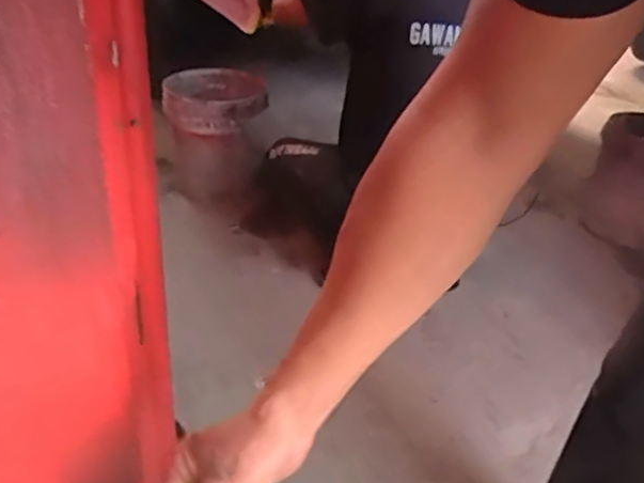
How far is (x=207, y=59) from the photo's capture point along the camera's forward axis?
2091mm

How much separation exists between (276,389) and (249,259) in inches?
43.74

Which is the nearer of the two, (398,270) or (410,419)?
(398,270)

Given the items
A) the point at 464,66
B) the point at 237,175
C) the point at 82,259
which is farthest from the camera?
the point at 237,175

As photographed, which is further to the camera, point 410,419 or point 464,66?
point 410,419

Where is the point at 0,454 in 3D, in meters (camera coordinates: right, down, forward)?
(-0.246, 0.164, 0.471)

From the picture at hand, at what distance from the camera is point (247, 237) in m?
1.610

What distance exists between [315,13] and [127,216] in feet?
2.185

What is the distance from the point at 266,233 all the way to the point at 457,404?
33.77 inches

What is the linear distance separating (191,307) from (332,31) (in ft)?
2.283

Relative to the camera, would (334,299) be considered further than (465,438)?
No

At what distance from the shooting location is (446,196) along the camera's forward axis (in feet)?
1.231

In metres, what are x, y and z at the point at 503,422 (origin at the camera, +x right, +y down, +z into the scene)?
(0.346, 0.344, 1.137)

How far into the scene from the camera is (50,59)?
367 mm

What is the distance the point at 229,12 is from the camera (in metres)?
1.643

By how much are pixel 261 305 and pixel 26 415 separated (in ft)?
3.369

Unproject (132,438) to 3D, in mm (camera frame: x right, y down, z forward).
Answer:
(-170, 178, 551)

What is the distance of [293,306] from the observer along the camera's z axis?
5.042 feet

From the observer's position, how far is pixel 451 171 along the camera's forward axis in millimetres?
366

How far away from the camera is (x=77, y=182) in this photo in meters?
0.405

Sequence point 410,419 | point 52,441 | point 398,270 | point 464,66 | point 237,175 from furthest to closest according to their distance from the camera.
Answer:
point 237,175 > point 410,419 > point 52,441 > point 398,270 > point 464,66

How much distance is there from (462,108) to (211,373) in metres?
1.178

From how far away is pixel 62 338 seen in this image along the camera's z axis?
0.465 metres
